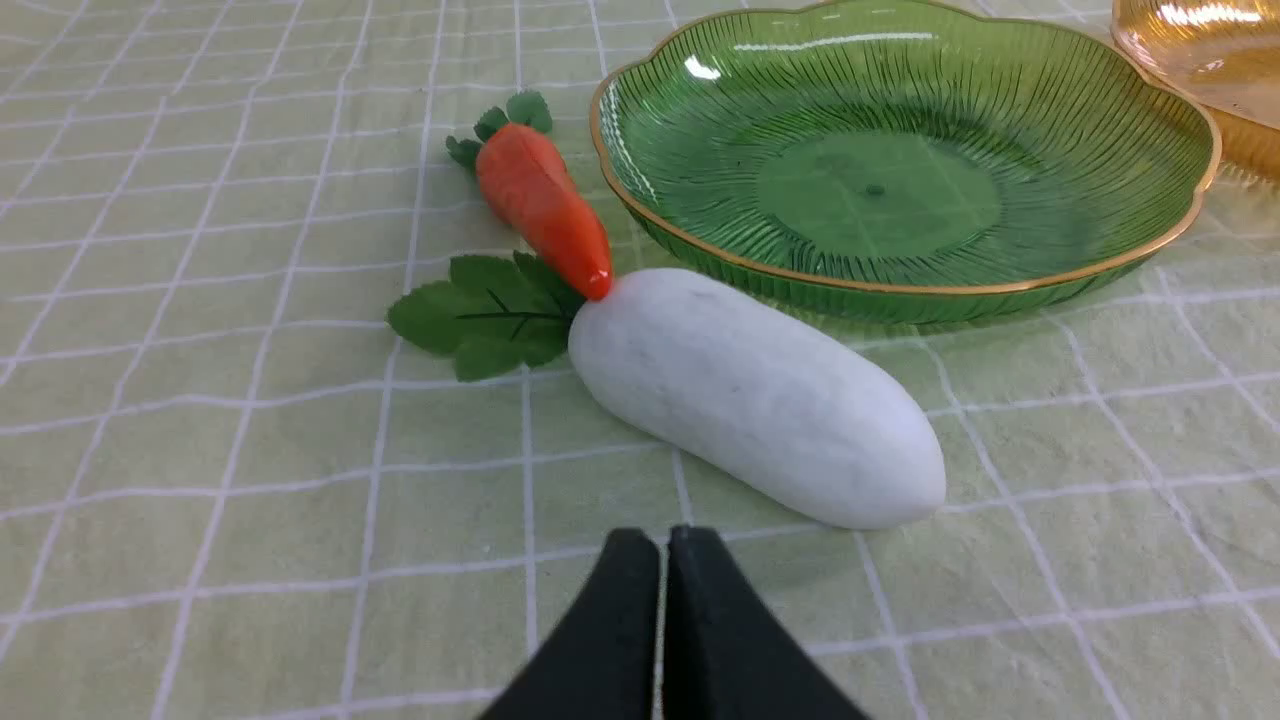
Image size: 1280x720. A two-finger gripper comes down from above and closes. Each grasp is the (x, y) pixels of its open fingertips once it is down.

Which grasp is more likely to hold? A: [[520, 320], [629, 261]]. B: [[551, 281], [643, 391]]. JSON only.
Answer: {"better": "A", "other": "too_narrow"}

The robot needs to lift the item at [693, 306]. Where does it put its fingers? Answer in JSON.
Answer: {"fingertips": [[512, 363], [648, 266]]}

